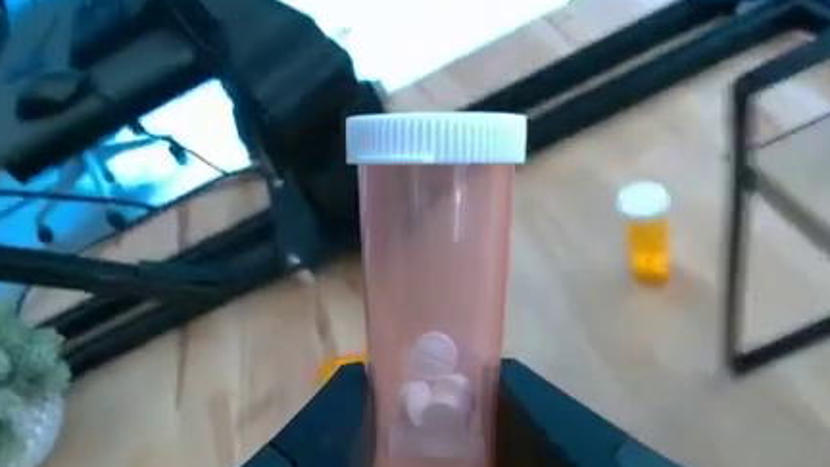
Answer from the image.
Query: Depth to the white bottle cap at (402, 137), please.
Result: 3.4 in.
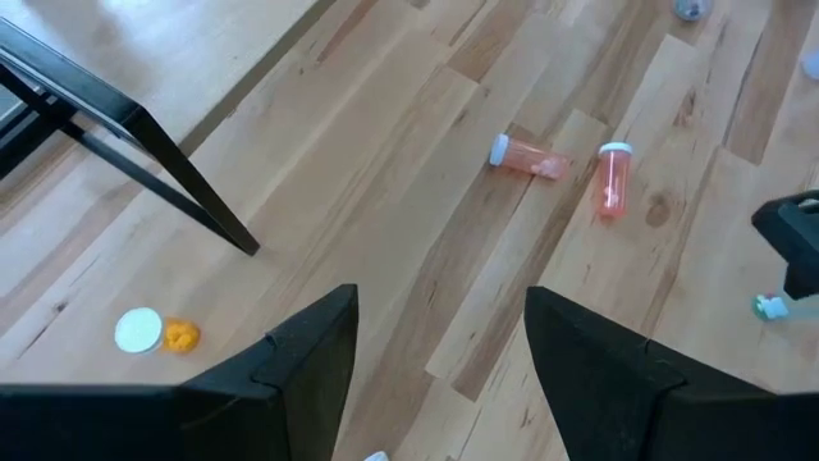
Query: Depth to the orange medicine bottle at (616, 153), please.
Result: 14.0 in.
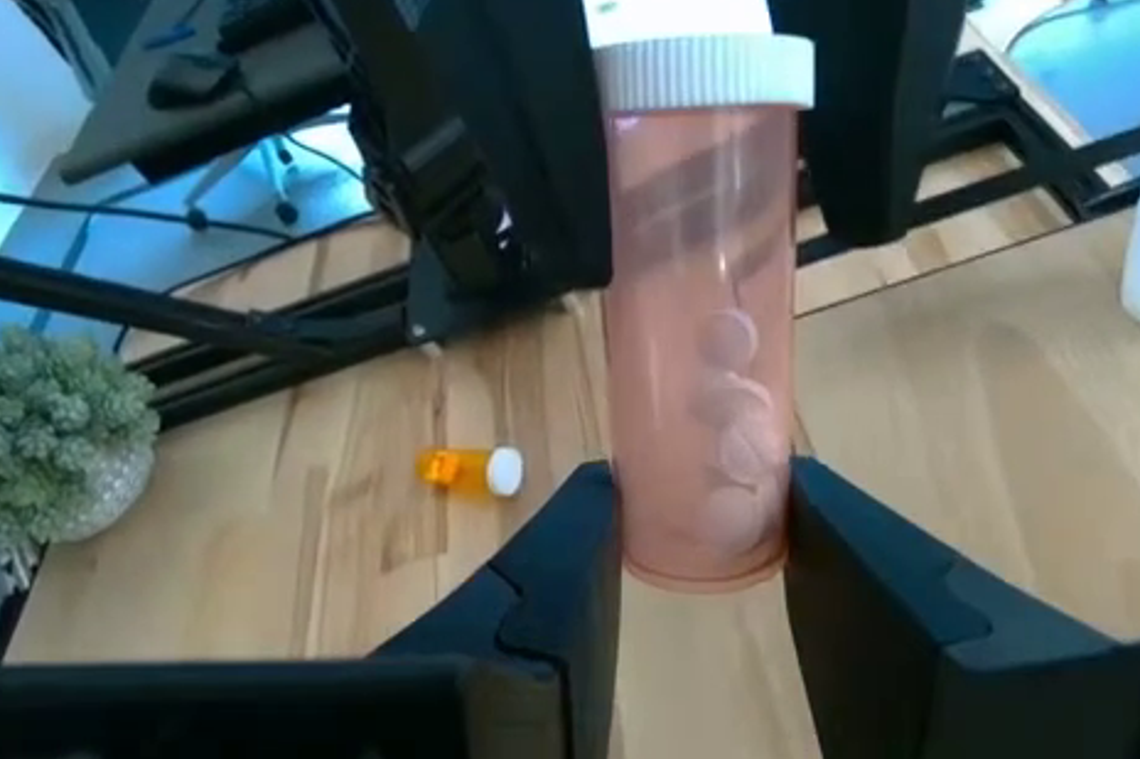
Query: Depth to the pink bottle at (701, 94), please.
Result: 3.3 in.
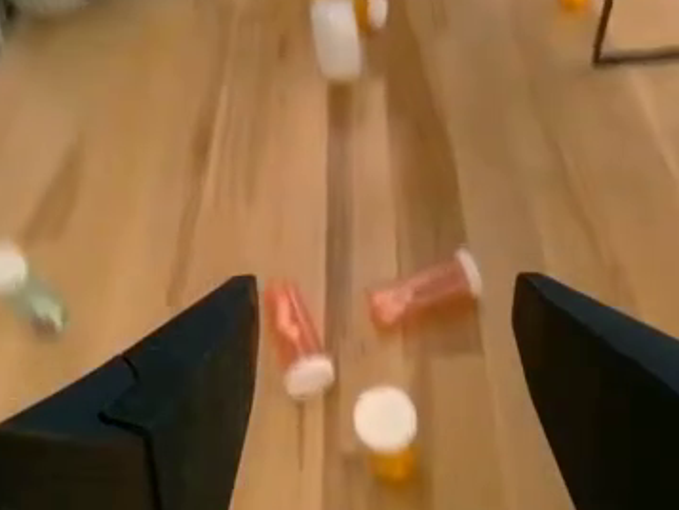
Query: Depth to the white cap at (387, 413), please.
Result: 10.1 in.
